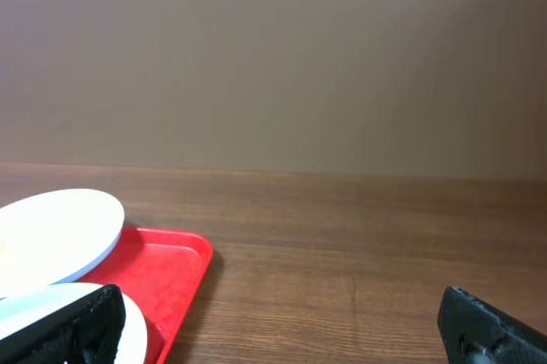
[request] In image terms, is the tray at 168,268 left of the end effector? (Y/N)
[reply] Y.
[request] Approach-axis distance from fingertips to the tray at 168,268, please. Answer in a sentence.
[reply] Along the gripper's pointing direction, the tray at 168,268 lies ahead of the fingertips by 22.4 centimetres.
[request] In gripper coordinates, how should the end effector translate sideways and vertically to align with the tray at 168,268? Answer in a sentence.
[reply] Aligning the claw with the tray at 168,268 in the gripper frame takes 13.0 centimetres to the left and 17.4 centimetres down.
